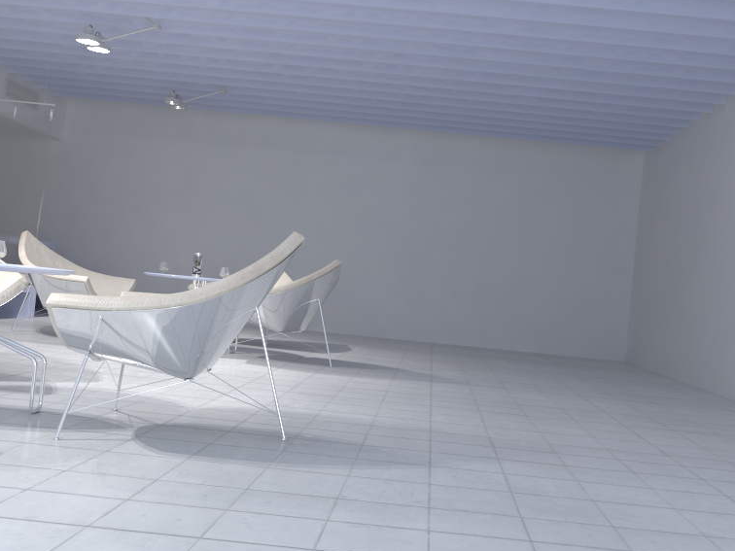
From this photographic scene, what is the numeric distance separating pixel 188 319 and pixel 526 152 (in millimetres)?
8050

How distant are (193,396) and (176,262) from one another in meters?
6.74

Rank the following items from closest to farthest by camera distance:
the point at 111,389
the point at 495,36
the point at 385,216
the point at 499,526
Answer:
1. the point at 499,526
2. the point at 111,389
3. the point at 495,36
4. the point at 385,216

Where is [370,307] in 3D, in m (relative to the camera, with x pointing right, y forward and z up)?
(0.04, 10.38, -0.39)

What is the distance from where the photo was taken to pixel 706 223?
7.50m

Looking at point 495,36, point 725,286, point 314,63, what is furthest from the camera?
point 314,63

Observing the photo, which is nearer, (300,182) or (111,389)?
(111,389)

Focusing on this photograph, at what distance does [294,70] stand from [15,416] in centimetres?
535

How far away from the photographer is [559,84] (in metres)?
7.39

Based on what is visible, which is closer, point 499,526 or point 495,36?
point 499,526

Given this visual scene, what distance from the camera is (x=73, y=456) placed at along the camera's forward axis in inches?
102

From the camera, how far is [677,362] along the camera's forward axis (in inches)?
314

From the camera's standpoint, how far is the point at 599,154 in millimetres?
10201

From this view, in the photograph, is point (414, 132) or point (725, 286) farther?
point (414, 132)

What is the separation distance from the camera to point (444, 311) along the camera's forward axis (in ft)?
33.8

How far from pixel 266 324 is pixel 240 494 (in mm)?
3717

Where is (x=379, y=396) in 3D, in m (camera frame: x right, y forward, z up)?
(0.07, 4.65, -0.65)

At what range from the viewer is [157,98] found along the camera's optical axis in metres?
9.80

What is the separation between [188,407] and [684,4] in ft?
12.7

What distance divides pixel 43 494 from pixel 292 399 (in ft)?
6.94

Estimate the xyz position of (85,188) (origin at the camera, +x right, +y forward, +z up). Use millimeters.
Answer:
(-3415, 10666, 1061)

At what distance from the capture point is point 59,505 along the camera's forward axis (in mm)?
2068

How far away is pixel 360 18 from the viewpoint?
6115mm
